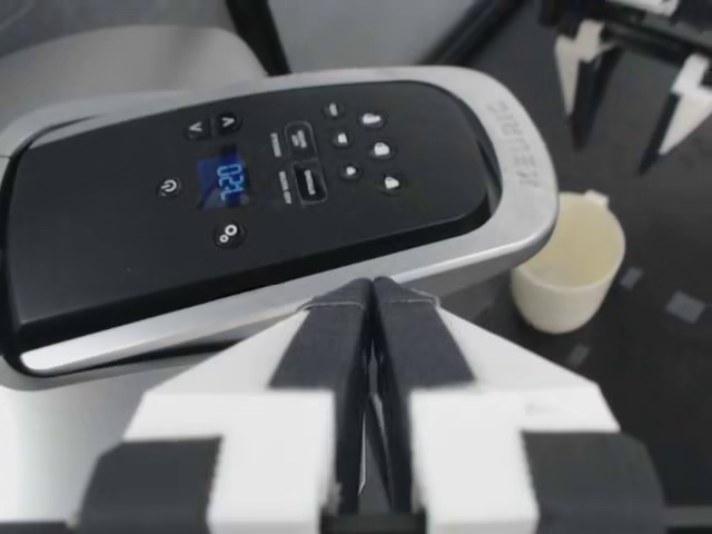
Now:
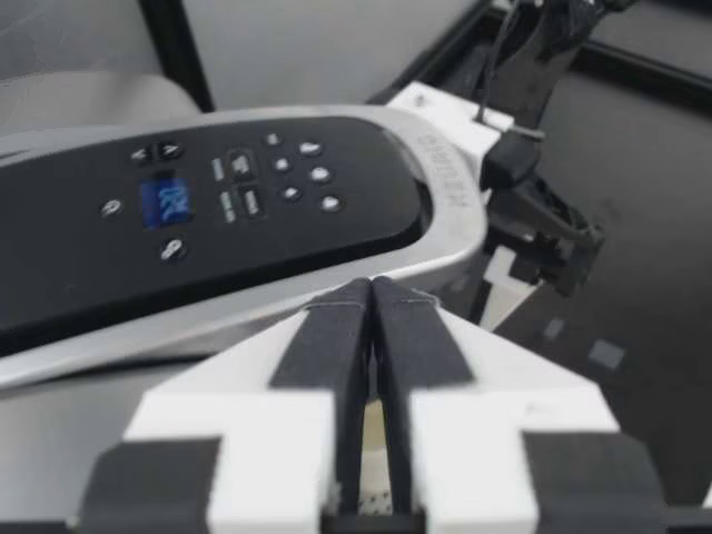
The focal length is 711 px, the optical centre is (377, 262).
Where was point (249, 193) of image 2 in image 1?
[307, 172]
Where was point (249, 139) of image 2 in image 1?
[309, 110]
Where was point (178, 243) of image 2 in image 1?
[235, 227]
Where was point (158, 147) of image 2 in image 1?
[216, 119]
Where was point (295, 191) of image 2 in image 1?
[355, 170]
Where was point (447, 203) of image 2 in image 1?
[517, 181]
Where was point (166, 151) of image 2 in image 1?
[224, 124]
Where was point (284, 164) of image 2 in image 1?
[344, 138]
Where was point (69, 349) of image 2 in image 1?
[129, 335]
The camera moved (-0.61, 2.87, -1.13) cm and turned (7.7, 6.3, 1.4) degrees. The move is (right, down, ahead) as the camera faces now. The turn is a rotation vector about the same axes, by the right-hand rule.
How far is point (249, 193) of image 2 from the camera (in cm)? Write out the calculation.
Same point in image 1: (307, 172)
Lens distortion: small
With the camera's turn undone = (307, 172) rotated by (-7.7, -6.3, -1.4) degrees = (227, 270)
Disparity in y = 270 - 193 = 77 px
Pixels from centre = 270 - 262 = 8 px
Depth = (focal length * move down - pixels from centre * move ahead) / disparity = (711 * 2.87 - 8 * (-1.13)) / 77 = (2040.57 - (-9.04)) / 77 = 2049.61 / 77 = 26.6 cm
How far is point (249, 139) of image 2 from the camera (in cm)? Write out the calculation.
Same point in image 1: (309, 110)
Lens distortion: small
With the camera's turn undone = (309, 110) rotated by (-7.7, -6.3, -1.4) degrees = (228, 209)
Disparity in y = 209 - 139 = 70 px
Pixels from centre = 209 - 262 = -53 px
Depth = (focal length * move down - pixels from centre * move ahead) / disparity = (711 * 2.87 - (-53) * (-1.13)) / 70 = (2040.57 - 59.89) / 70 = 1980.68 / 70 = 28.3 cm
